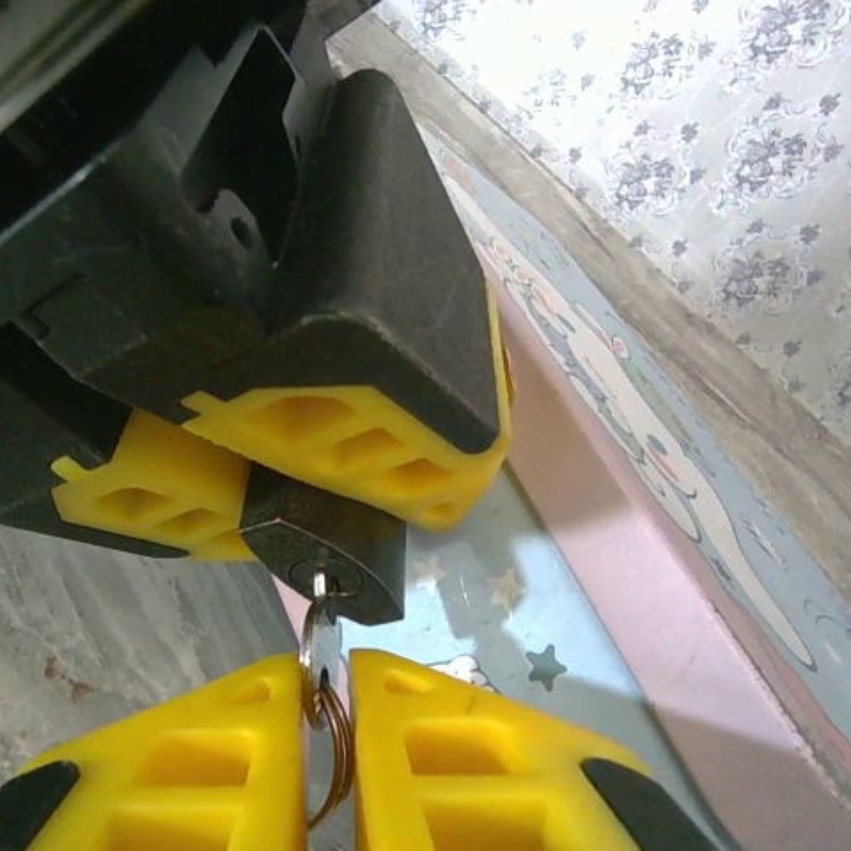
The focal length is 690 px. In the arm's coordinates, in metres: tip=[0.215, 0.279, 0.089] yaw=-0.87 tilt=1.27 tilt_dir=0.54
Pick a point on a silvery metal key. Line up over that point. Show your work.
Silvery metal key: pixel (321, 644)
Going straight down, the gripper lands at: (331, 688)
Error right in the image ≈ -0.003 m
Error up in the image ≈ 0.005 m
Image right, in the arm's axes = (cos(yaw), sin(yaw)) = (cos(-0.87), sin(-0.87)) = (0.645, -0.764)
Image up, in the arm's axes = (-sin(yaw), cos(yaw)) = (0.764, 0.645)
Move = error right × image right + error up × image up = -0.003 × (0.645, -0.764) + 0.005 × (0.764, 0.645) = (0.002, 0.006) m
Goal = tip + move = (0.215, 0.279) + (0.002, 0.006) = (0.217, 0.285) m
Distance to move = √(0.002² + 0.006²) = 0.006 m
Lined up already (within 0.02 m)? 0.006 < 0.02, so yes
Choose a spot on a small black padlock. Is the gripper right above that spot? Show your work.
Small black padlock: pixel (325, 541)
Going straight down, the gripper lands at: (331, 688)
Error right in the image ≈ -0.007 m
Error up in the image ≈ 0.014 m
Image right, in the arm's axes = (cos(yaw), sin(yaw)) = (cos(-0.87), sin(-0.87)) = (0.645, -0.764)
Image up, in the arm's axes = (-sin(yaw), cos(yaw)) = (0.764, 0.645)
Move = error right × image right + error up × image up = -0.007 × (0.645, -0.764) + 0.014 × (0.764, 0.645) = (0.006, 0.014) m
Goal = tip + move = (0.215, 0.279) + (0.006, 0.014) = (0.221, 0.293) m
Distance to move = √(0.006² + 0.014²) = 0.015 m
Lined up (within 0.02 m)? 0.015 < 0.02, so yes
